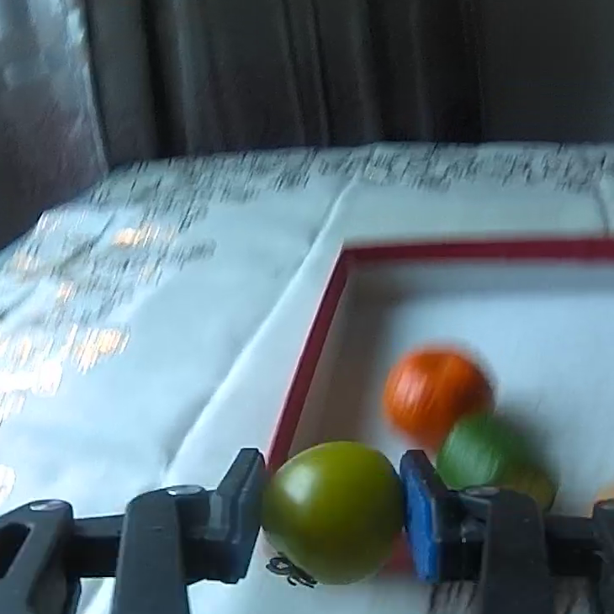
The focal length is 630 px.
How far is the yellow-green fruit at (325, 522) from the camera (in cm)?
14.1
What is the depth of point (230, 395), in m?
0.295
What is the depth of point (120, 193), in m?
0.596
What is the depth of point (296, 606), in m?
0.195
